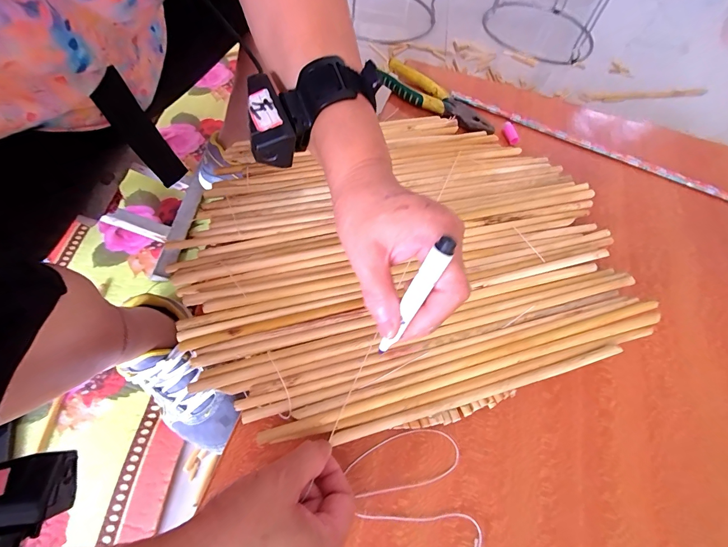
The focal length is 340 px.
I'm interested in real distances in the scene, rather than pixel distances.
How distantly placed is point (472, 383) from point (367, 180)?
0.587 ft

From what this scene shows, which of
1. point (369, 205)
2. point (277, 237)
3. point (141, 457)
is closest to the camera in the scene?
point (369, 205)

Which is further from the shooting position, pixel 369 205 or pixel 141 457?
pixel 141 457

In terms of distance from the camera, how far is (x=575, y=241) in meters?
0.357

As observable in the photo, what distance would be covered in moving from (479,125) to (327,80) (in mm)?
284

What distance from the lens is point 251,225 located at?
333mm

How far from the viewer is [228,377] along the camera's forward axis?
0.859 ft

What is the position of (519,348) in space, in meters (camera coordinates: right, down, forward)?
(0.133, 0.064, 0.287)

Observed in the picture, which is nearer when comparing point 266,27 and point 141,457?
point 266,27

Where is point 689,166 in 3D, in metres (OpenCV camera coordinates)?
(0.480, -0.157, 0.496)

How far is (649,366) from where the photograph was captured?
1.051ft

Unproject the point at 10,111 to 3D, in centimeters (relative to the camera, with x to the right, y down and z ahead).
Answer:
(-20.5, -9.4, 19.5)

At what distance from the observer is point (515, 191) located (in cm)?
38.4

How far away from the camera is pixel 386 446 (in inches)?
10.48

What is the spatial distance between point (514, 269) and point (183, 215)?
1.794 feet

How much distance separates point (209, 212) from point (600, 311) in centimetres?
38.7

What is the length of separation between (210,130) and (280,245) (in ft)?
1.804

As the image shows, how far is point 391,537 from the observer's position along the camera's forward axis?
0.240 metres

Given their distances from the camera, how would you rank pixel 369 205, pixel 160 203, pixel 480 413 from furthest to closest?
1. pixel 160 203
2. pixel 480 413
3. pixel 369 205

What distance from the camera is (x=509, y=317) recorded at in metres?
0.305

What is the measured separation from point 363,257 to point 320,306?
105 millimetres

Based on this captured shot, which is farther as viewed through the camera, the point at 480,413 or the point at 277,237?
the point at 277,237

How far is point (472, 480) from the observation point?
261 mm
